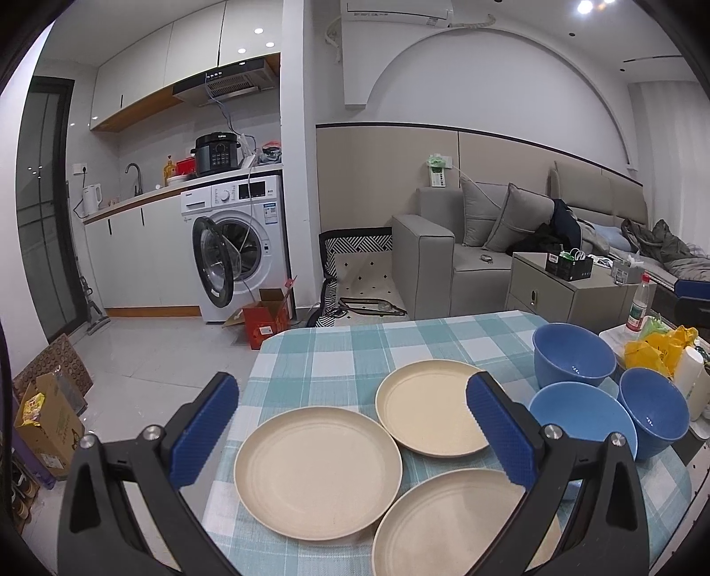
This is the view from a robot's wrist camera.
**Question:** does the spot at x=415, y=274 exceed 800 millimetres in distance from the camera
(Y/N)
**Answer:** Y

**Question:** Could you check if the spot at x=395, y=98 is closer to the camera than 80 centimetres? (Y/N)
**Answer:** N

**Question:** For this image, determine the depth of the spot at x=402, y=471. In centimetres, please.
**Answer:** 25.1 centimetres or so.

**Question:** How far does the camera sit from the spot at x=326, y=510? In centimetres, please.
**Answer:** It's 23.0 centimetres away.

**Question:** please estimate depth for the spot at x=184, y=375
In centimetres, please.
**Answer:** Roughly 111.4 centimetres.

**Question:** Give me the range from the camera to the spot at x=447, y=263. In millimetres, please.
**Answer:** Looks like 1248 millimetres.

